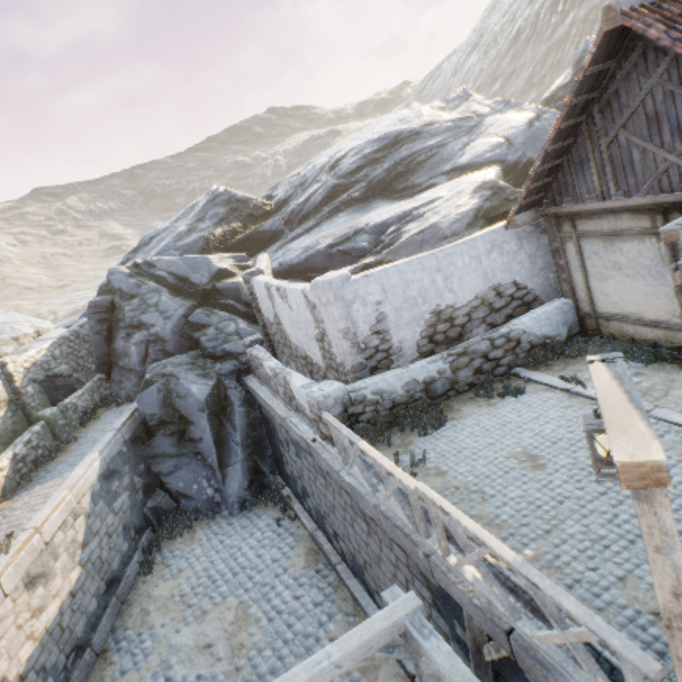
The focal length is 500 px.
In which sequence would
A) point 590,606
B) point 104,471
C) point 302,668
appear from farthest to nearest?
point 104,471, point 302,668, point 590,606

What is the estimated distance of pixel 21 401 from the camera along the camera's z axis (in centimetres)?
1565

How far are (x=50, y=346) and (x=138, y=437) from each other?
18.1 ft

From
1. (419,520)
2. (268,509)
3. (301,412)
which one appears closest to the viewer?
(419,520)

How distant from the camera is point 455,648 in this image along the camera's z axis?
7.75 m

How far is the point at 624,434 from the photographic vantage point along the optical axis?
3503mm

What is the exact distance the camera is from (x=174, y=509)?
53.6ft

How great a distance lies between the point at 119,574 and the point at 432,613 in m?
9.35

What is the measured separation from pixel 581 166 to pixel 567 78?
22.7 meters

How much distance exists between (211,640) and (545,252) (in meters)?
11.2

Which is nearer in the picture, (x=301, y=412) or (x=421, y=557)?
(x=421, y=557)

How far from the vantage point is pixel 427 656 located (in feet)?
20.6

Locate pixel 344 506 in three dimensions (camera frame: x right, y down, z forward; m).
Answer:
(0.01, 3.33, 10.74)

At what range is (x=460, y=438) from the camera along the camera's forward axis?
9.56 meters

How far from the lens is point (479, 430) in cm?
961

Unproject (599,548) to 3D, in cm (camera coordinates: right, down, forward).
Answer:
(302, 241, 661)

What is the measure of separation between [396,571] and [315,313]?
5.21 m

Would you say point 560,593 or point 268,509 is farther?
point 268,509

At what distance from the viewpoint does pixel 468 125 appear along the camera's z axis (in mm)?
23939

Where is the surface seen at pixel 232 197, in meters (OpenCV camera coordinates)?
(-5.76, -7.57, 25.20)

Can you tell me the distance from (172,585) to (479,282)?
10.8 m

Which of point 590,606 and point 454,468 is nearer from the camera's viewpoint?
point 590,606

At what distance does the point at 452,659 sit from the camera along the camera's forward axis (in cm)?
611
